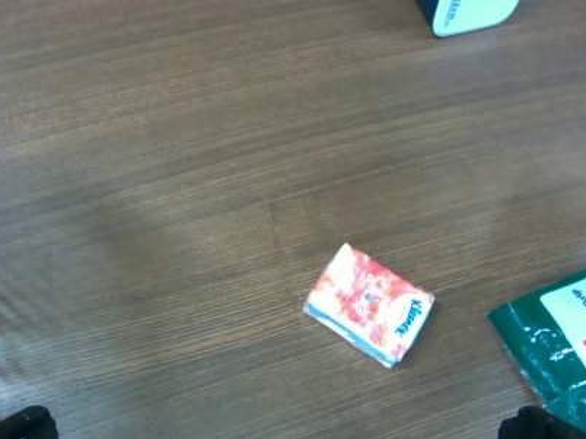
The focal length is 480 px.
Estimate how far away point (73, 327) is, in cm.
32.3
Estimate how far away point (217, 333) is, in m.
0.328
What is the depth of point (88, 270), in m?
0.338
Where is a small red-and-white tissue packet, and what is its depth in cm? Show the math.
Position in the image: (365, 301)
Edge pixels: (322, 276), (416, 335)
Apparent span = √((416 − 322)² + (335 − 276)²) = 111 px
Real span ≈ 7.3 cm
Depth = focal length × real span ÷ apparent span = 480 × 7.3 ÷ 111 = 31.6 cm
